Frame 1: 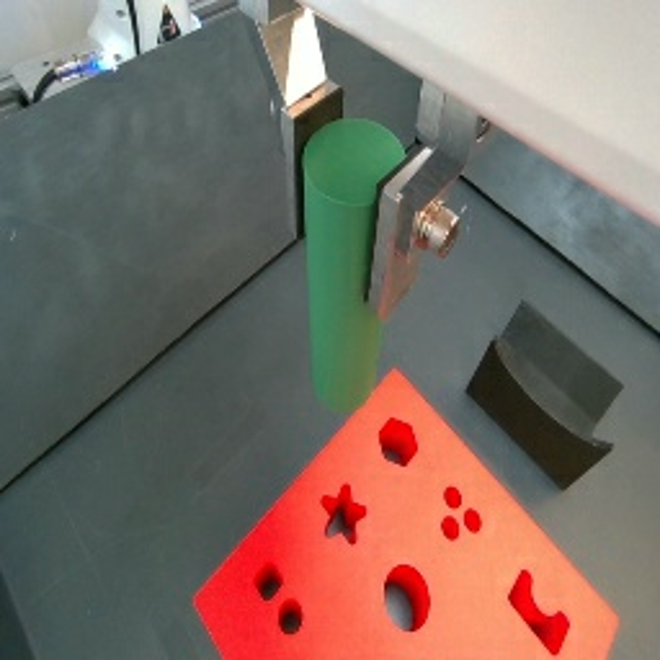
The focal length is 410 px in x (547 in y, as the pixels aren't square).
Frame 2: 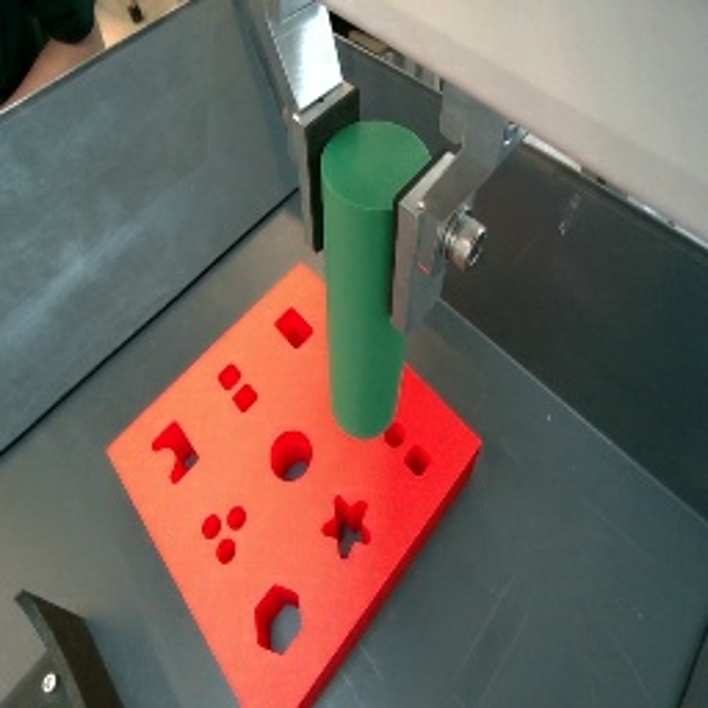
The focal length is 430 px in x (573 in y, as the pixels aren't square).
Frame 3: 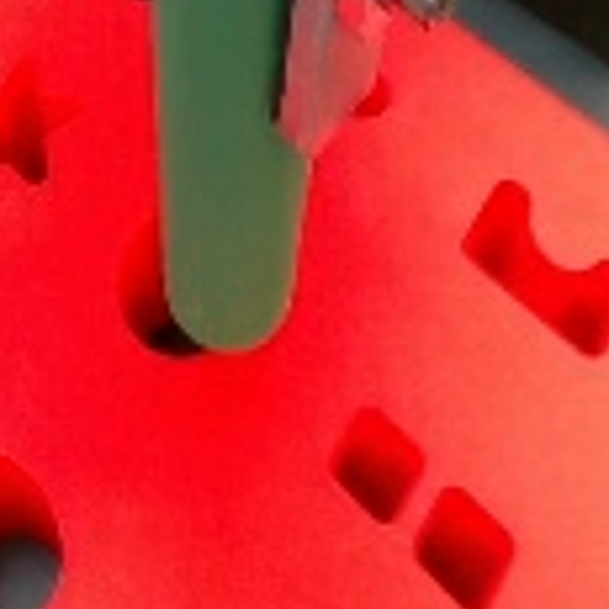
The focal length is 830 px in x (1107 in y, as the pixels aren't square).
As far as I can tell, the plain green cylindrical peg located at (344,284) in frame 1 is 0.139 m from the camera.
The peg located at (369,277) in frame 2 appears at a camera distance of 0.131 m.
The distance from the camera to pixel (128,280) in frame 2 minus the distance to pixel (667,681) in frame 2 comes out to 0.164 m.
